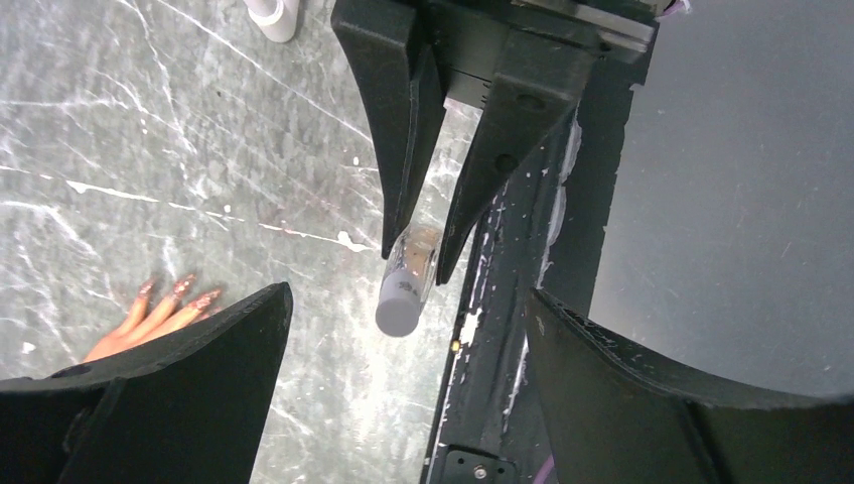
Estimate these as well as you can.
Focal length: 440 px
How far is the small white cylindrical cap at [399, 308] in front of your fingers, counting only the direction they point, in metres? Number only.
0.006

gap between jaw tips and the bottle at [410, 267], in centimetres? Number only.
3.1

